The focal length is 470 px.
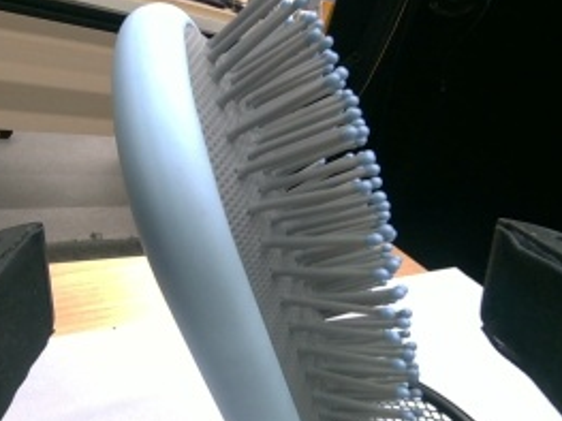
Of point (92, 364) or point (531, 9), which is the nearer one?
point (92, 364)

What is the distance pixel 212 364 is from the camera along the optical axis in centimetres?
7.2

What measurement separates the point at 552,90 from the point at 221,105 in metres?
1.281

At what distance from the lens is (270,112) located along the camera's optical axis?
7.3 cm

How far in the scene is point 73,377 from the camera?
23.6cm

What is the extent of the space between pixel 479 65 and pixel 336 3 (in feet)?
1.337

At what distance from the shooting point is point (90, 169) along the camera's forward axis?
1780 mm

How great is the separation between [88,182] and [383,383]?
5.849ft

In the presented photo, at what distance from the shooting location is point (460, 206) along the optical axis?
4.381 ft

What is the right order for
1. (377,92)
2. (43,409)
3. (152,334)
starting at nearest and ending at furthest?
(43,409), (152,334), (377,92)

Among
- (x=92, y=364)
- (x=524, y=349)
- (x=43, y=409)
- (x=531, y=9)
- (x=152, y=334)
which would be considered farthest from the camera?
(x=531, y=9)

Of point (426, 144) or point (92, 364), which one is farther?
point (426, 144)

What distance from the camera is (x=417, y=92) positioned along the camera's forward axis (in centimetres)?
140.9

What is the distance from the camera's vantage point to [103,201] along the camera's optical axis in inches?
63.31

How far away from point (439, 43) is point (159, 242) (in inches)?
56.74

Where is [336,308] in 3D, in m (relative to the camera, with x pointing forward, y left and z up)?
(0.069, -0.008, -0.014)

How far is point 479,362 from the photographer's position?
39.2 cm

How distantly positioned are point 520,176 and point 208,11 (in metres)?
0.943

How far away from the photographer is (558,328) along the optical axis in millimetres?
84

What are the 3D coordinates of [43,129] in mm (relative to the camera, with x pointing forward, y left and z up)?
(1210, 657, 226)

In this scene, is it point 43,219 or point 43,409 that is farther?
point 43,219

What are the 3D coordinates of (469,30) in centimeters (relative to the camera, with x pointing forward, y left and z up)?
(130.4, -49.2, 47.7)

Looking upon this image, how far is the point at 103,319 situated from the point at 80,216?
51.07 inches
